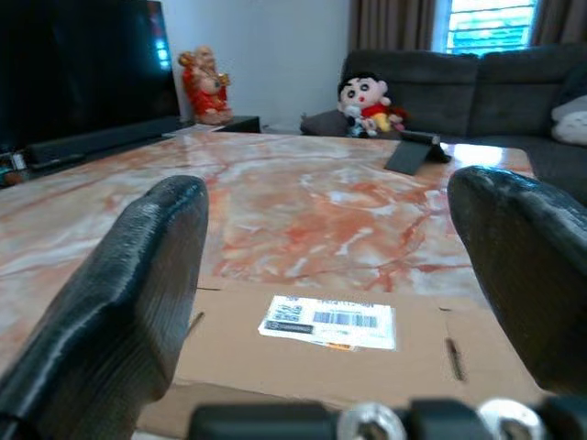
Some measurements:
1. Which of the surface at (375, 366) or the surface at (439, 279) is the shorter distance from the camera?
The surface at (375, 366) sits closer.
2. Would you say the surface at (19, 317) lies more than 20 cm from where the camera is? Write 1 for yes and 0 for no.
1
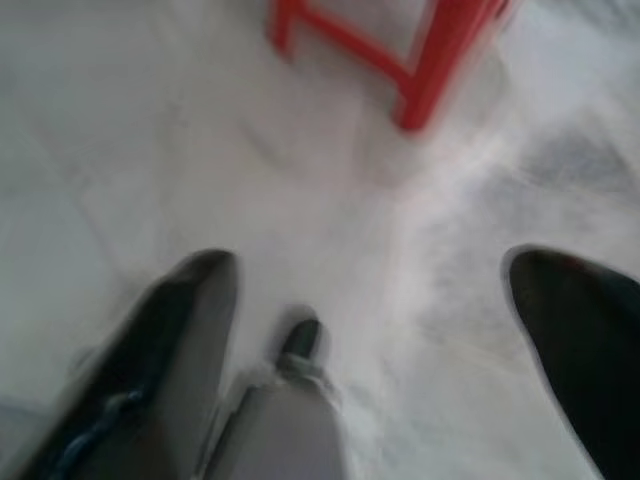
3. Which of the surface at (551, 271) or the surface at (556, 37) is the shorter distance from the camera?
The surface at (551, 271) sits closer.
4. Would you say the surface at (558, 63) lies more than 50 cm from where the camera is? Write 1 for yes and 0 for no.
1
